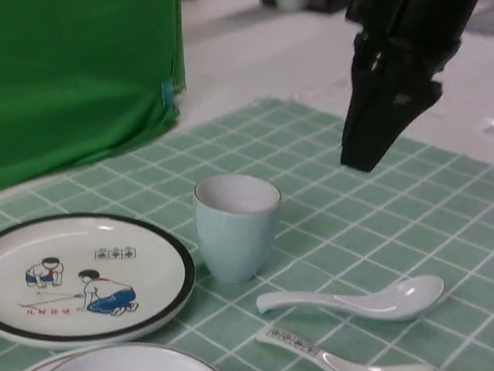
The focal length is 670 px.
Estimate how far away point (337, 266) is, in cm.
61.6
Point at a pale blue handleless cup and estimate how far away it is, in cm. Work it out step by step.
Position in the image: (237, 199)
Endpoints: (237, 174), (237, 282)
Apparent size = 282 - 174 = 108 px
Physical size: about 9.5 cm
Distance = focal length * physical size / apparent size = 670 * 9.5 / 108 = 58.9 cm
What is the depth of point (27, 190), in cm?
72.0
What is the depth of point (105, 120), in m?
0.797
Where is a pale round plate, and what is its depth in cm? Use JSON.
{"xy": [77, 279], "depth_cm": 57.4}
